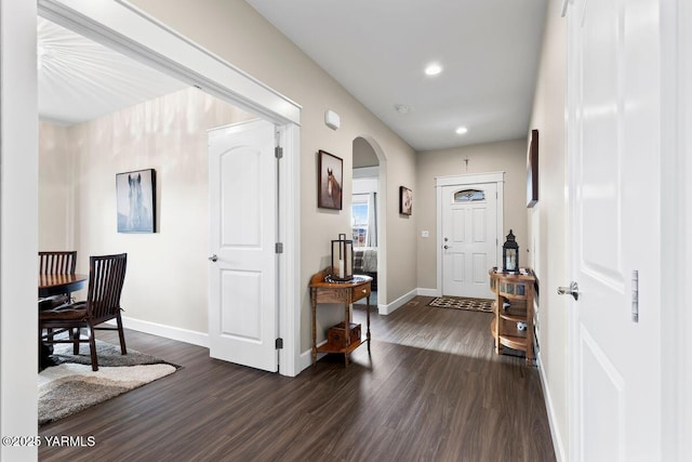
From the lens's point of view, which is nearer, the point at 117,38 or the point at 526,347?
the point at 117,38

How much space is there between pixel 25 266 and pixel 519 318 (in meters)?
3.39

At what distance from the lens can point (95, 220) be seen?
442 cm

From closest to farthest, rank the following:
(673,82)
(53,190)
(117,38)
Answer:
(673,82) → (117,38) → (53,190)

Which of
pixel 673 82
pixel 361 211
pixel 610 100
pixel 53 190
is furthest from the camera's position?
pixel 361 211

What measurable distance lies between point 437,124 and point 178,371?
13.9 feet

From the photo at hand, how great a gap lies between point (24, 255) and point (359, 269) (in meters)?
5.50

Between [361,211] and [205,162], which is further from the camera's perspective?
[361,211]

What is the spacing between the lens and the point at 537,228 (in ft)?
9.50

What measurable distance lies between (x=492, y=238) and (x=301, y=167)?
158 inches

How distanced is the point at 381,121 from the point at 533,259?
2.57m

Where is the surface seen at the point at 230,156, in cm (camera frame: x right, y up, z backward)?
(-107, 69, -302)

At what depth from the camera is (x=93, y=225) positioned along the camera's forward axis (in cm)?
444

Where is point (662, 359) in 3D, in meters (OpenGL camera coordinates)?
(0.50, -0.20, -0.51)

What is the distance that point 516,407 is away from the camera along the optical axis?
2.17m

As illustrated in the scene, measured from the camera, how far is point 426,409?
7.08ft

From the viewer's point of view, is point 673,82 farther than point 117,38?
No

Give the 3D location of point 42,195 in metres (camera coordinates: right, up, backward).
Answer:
(-4.22, 0.50, -4.52)

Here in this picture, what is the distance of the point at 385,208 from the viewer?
4.67 metres

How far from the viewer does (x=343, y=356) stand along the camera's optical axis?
3.05 meters

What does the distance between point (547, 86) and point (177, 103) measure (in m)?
3.55

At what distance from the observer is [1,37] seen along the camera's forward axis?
3.11ft

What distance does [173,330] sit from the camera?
362cm
